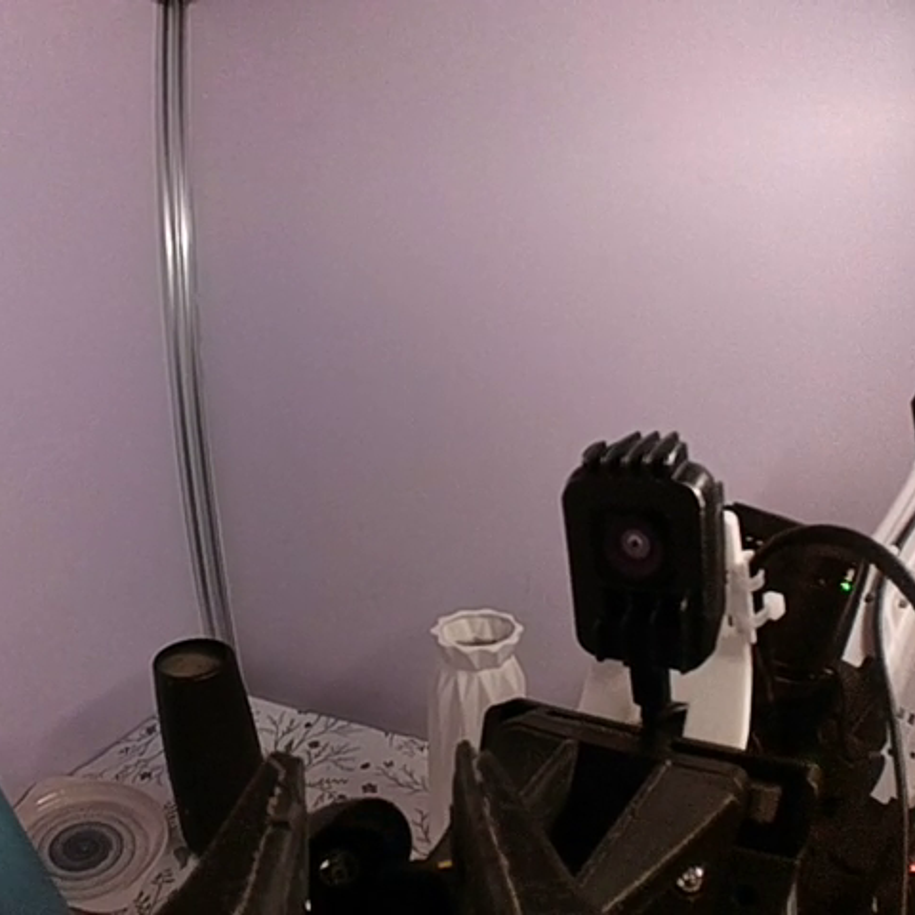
Q: Which side of the gripper, from the camera's view, would an incorrect description put the white vase on, right or left?
A: left
Q: If a conveyor moved the white vase sideways until it reached the gripper, would it carry the white vase left or right in the camera image?
A: left
